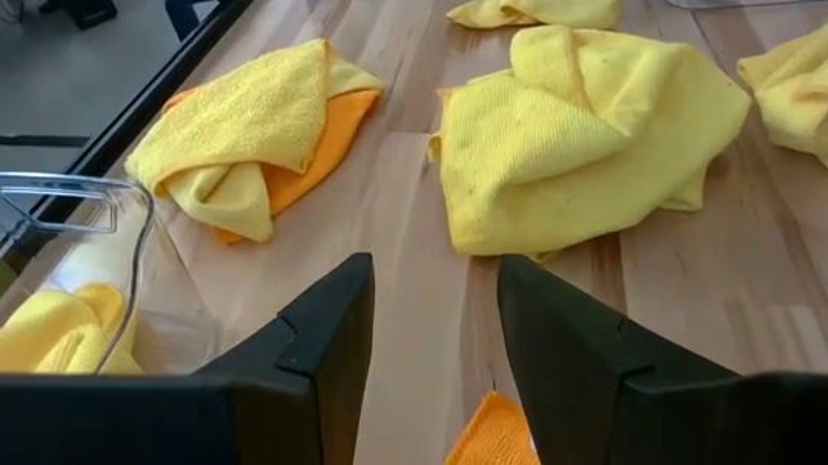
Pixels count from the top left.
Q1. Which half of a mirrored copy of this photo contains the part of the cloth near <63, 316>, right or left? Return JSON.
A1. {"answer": "right"}

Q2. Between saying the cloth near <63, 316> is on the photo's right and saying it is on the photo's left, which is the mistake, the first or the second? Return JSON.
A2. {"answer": "the first"}

